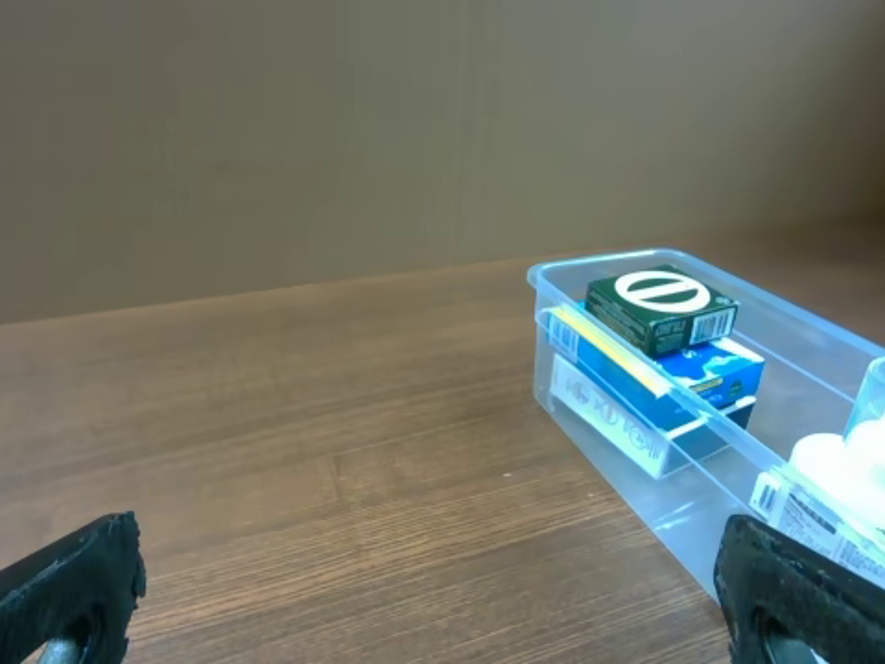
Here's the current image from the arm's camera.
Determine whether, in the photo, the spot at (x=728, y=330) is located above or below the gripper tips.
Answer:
above
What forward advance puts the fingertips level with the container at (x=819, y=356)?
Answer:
23.3 centimeters
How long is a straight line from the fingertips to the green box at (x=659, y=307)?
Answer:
29.2 centimeters
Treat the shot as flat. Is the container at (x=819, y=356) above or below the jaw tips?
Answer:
above
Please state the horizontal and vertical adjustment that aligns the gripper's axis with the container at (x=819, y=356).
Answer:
22.5 centimeters to the right, 9.1 centimeters down
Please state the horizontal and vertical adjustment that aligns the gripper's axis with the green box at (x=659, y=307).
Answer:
13.3 centimeters to the right, 6.8 centimeters down
